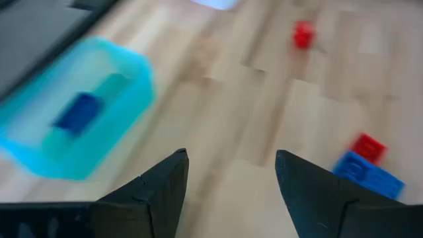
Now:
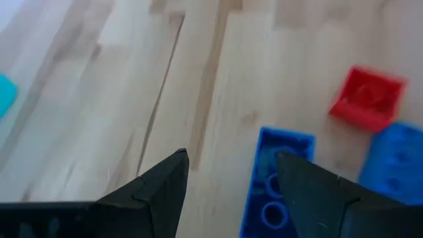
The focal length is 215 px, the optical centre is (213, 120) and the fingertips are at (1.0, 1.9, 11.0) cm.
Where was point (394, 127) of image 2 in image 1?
[375, 169]
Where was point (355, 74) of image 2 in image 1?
[362, 137]
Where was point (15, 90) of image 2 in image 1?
[154, 94]
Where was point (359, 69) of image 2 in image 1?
[365, 135]
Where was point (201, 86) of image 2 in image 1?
[271, 121]
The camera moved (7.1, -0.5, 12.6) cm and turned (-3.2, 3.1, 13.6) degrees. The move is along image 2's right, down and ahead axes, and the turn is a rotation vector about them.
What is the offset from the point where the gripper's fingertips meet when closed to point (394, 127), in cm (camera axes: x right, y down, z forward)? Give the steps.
In image 1: (375, 169)
Lens distortion: small, but the point shifts too little to triangulate reliably
Depth by eye ≈ 12.2 cm
Right of the camera = (x - centre x) × depth / focal length = (394 - 213) × 12.2 / 215 = 10.3 cm
Down from the camera = (y - centre y) × depth / focal length = (127 - 120) × 12.2 / 215 = 0.4 cm
From the fingertips = (right, down, depth) - fingertips = (10.3, 0.4, 12.2) - (1.0, 1.9, 11.0) = (9.3, -1.5, 1.2) cm
Between the fingers? no
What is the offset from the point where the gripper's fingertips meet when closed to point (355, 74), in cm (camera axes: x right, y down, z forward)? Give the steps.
In image 1: (362, 137)
Lens distortion: small
Without the rotation = (362, 137) rotated by (3.2, -3.1, -13.6) degrees = (344, 92)
Disparity in y = 92 - 74 = 18 px
Pixels from centre = 92 - 120 = -28 px
Depth = (focal length × move down - pixels from centre × move ahead) / disparity = (215 × (-0.5) - (-28) × 12.6) / 18 = (-107.5 - (-352.8)) / 18 = 245.3 / 18 = 13.6 cm
Right of the camera = (x - centre x) × depth / focal length = (355 - 213) × 13.6 / 215 = 9.0 cm
Down from the camera = (y - centre y) × depth / focal length = (74 - 120) × 13.6 / 215 = -2.9 cm
From the fingertips = (right, down, depth) - fingertips = (9.0, -2.9, 13.6) - (1.0, 1.9, 11.0) = (8.0, -4.8, 2.6) cm
Between the fingers? no
